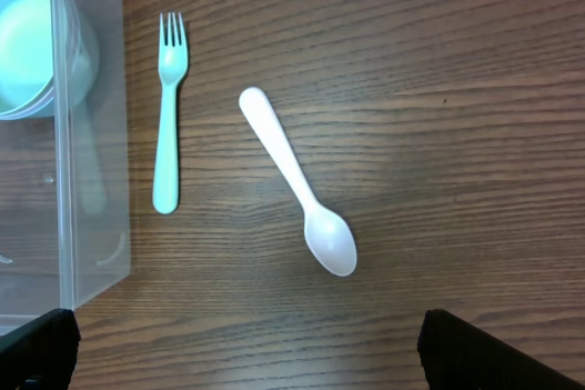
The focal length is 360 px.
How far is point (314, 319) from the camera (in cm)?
28.2
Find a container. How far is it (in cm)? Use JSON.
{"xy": [30, 222], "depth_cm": 33.1}
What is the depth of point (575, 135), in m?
0.24
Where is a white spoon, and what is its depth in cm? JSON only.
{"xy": [329, 235], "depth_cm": 26.8}
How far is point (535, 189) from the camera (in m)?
0.25
